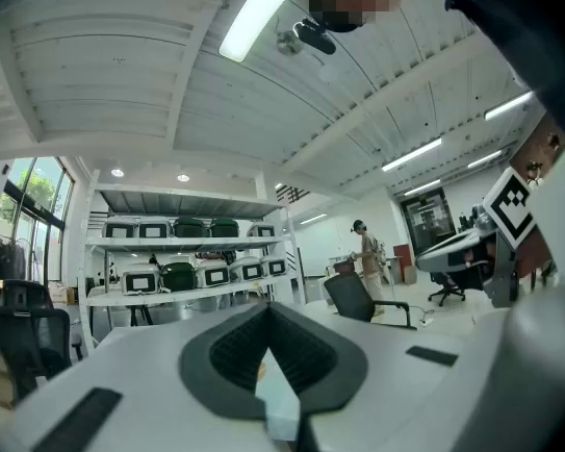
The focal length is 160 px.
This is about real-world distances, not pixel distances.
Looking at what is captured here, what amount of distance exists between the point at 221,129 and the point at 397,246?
5.04m

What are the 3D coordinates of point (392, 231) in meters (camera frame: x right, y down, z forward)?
(3.182, 0.160, 4.077)

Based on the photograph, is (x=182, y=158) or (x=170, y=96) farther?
(x=182, y=158)

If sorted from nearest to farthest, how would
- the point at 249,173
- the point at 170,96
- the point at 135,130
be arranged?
the point at 170,96
the point at 135,130
the point at 249,173

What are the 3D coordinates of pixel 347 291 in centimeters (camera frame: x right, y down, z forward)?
(55.9, 55.3, 124.9)

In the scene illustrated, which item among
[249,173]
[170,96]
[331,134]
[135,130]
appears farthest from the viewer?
[249,173]

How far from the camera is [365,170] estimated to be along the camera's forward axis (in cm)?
337.0

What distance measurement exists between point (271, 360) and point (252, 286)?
0.70m

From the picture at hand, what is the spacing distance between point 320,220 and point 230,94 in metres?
4.96

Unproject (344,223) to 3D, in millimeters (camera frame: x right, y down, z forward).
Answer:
(2083, -87, 5086)

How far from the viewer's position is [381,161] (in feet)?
10.01

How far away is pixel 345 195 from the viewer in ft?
13.83

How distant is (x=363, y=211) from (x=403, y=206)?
220.7 cm

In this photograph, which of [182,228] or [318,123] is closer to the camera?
[182,228]

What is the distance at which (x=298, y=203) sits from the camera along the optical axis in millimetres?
5219

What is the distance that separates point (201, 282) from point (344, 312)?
122.0cm

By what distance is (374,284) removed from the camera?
2.33 meters

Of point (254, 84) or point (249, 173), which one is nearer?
point (254, 84)

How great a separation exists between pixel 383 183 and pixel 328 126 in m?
3.20

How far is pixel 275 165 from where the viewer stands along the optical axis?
106.50 inches

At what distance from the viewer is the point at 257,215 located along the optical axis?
209.7 cm

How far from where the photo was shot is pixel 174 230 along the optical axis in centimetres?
117.7

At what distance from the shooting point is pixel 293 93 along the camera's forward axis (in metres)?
1.42
